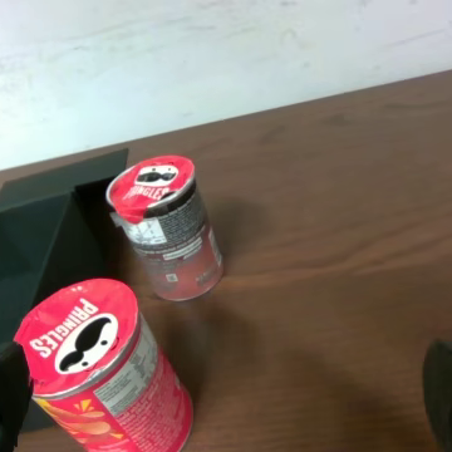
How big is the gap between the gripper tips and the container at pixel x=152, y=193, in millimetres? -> 210 millimeters.
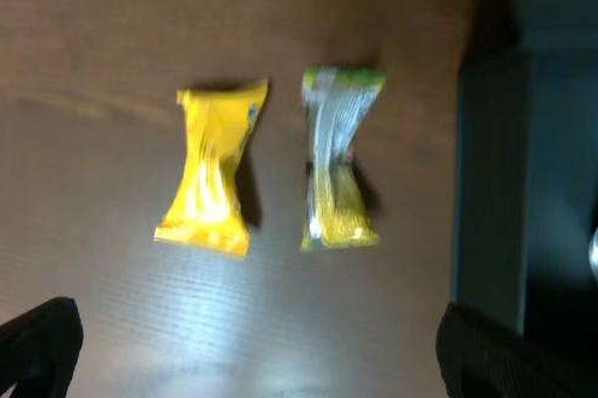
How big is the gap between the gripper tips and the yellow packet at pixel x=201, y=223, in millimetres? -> 170 millimeters.
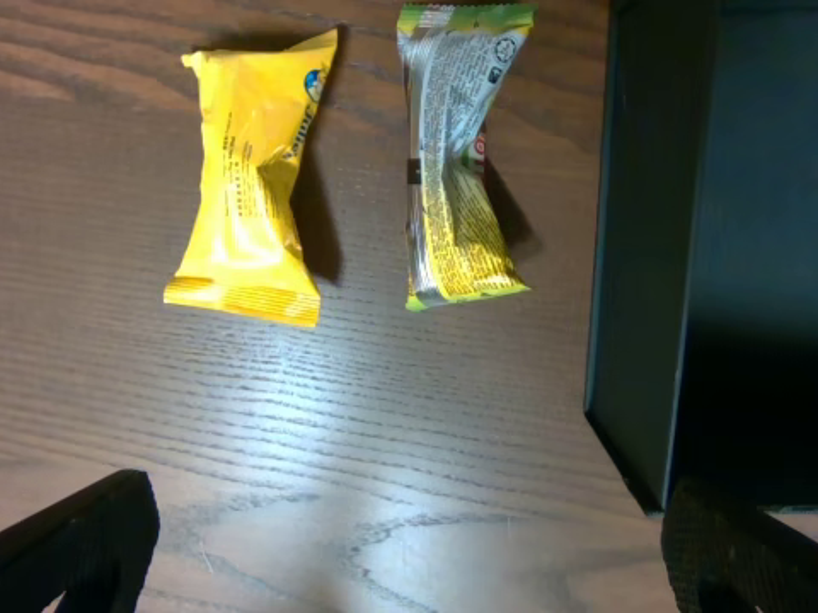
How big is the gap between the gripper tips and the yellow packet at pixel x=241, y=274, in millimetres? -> 151 millimeters.
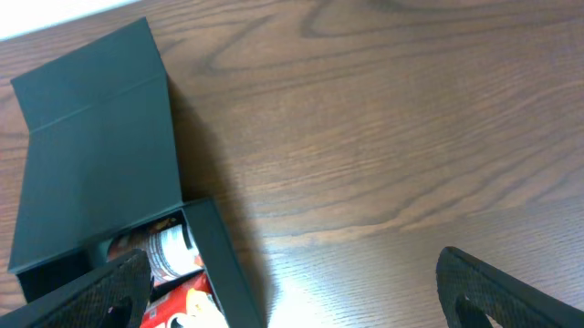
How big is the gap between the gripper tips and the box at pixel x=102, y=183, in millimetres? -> 304 millimeters.
